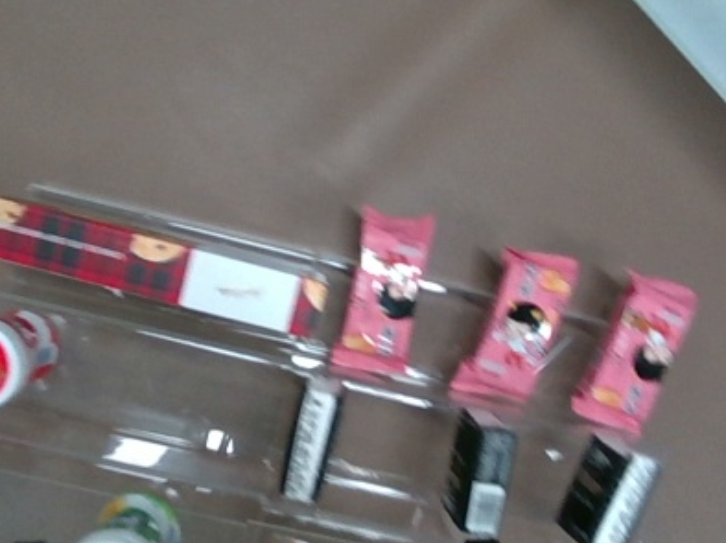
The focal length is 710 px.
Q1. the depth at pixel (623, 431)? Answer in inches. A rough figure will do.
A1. 23

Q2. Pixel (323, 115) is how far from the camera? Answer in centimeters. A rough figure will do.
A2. 59

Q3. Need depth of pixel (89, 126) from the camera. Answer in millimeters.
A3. 565

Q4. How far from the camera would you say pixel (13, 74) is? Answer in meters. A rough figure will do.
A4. 0.56

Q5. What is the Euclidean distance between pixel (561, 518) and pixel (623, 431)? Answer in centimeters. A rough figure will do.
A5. 11

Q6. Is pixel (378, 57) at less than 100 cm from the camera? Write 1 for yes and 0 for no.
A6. 1

